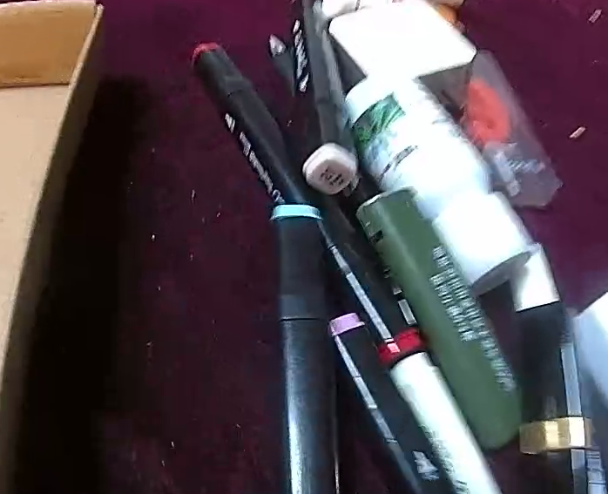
The point at column 493, row 382 sits 14.0 centimetres from the camera.
The camera is separated from the point at column 189, row 234 by 16.6 centimetres.
The distance from the camera to the point at column 138, row 480 is 12.0 centimetres.
